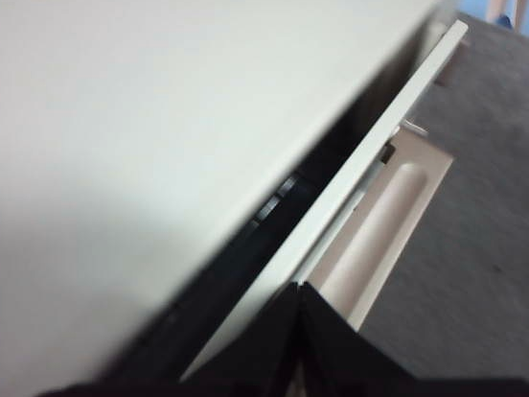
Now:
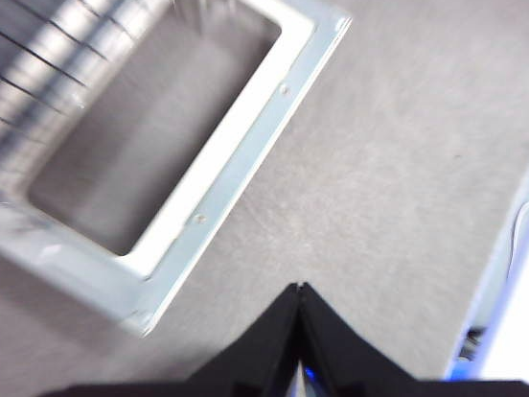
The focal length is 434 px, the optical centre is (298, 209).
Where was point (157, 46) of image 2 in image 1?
hidden
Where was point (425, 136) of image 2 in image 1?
out of view
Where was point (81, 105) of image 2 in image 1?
hidden
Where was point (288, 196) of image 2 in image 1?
out of view
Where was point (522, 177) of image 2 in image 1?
out of view
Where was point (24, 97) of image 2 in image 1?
hidden
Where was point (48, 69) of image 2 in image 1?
hidden
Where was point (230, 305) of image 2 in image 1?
out of view
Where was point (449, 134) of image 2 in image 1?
out of view
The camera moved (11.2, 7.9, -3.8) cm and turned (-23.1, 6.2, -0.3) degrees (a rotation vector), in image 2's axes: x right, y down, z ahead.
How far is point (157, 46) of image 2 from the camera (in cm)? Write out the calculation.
In image 1: hidden, so can't triangulate
Depth by eye: about 37.4 cm
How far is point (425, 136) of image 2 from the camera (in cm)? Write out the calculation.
In image 1: out of view, so can't triangulate
Depth by eye: about 40.3 cm
